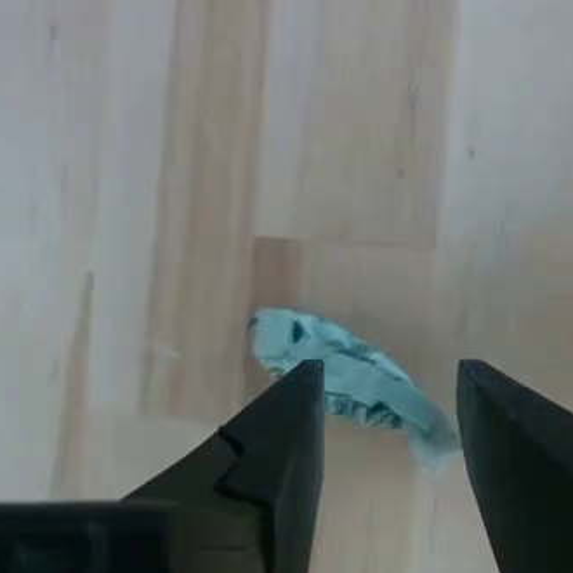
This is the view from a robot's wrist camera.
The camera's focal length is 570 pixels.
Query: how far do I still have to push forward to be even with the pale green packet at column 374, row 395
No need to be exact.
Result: 1 cm
